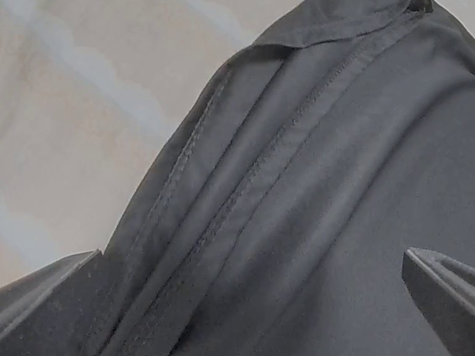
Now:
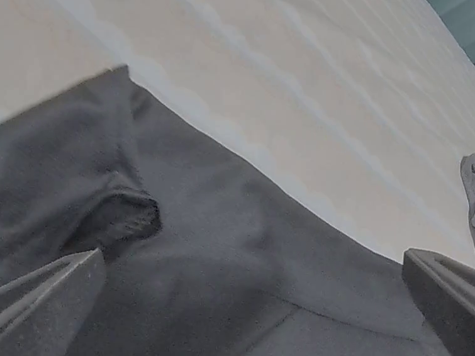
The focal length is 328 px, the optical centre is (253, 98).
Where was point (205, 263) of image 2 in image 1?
[442, 41]
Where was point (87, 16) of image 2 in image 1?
out of view
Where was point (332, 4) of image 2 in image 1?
out of view
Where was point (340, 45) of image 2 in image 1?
out of view
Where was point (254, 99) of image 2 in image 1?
out of view
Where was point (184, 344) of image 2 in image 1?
[443, 69]
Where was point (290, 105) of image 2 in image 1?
out of view
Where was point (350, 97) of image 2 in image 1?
out of view
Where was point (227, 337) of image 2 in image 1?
[457, 75]
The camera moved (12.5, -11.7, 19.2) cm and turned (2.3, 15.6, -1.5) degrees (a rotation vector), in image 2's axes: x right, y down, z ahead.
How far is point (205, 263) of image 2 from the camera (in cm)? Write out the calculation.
In image 1: (442, 41)
Lens distortion: too large to triangulate
Estimated depth ≈ 14.4 cm
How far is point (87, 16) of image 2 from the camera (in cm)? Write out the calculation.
In image 1: out of view, so can't triangulate
Estimated depth ≈ 16.9 cm
